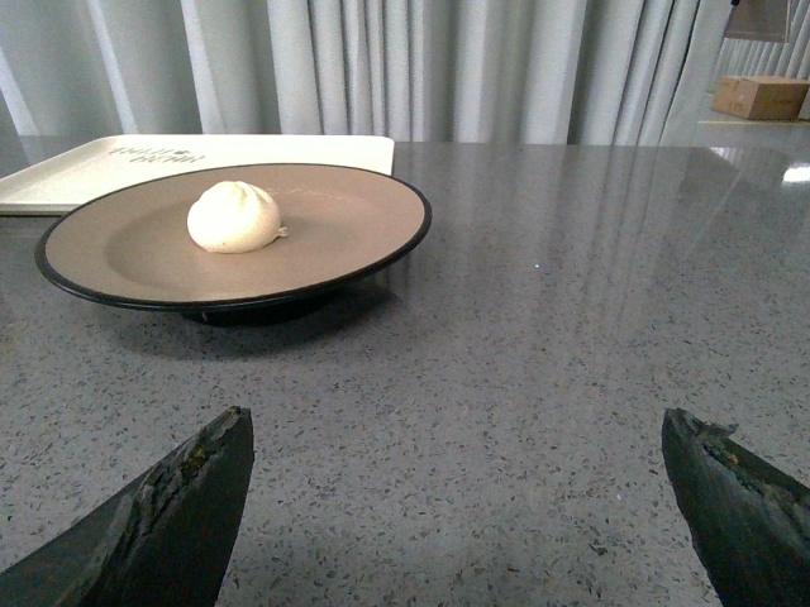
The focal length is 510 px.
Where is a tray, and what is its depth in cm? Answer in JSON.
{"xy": [99, 167], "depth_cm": 57.0}
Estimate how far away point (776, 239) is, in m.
0.41
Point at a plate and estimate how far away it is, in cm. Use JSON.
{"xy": [124, 252], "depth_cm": 30.4}
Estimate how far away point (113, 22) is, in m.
0.64
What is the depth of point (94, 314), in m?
0.30
